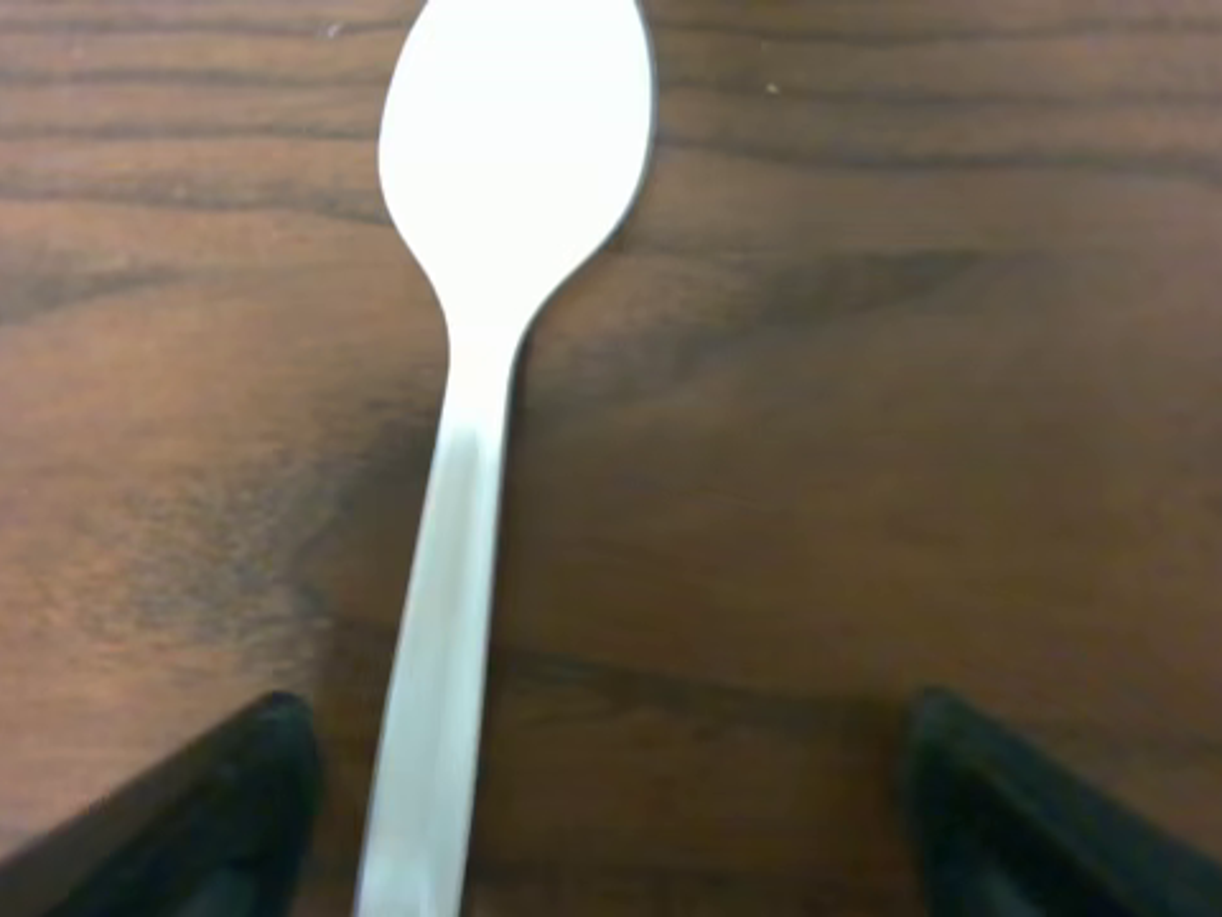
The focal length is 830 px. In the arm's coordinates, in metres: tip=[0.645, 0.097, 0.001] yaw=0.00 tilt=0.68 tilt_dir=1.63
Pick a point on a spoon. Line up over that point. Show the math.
Spoon: at (523, 90)
Spot straight below the gripper: (592, 752)
Gap right in the picture ≈ -0.011 m
Gap up in the picture ≈ 0.090 m
Picture right, in the arm's axes = (cos(yaw), sin(yaw)) = (cos(0.00), sin(0.00)) = (1.000, 0.000)
Picture up, in the arm's axes = (-sin(yaw), cos(yaw)) = (0.000, 1.000)
Move = gap right · picture right + gap up · picture up = -0.011 · (1.000, 0.000) + 0.090 · (0.000, 1.000) = (-0.011, 0.090) m
Goal = tip + move = (0.645, 0.097) + (-0.011, 0.090) = (0.634, 0.187) m
Length of the move = √((-0.011)² + 0.090²) = 0.091 m
Lined up before the move (within 0.02 m)? 0.091 ≥ 0.02, so no
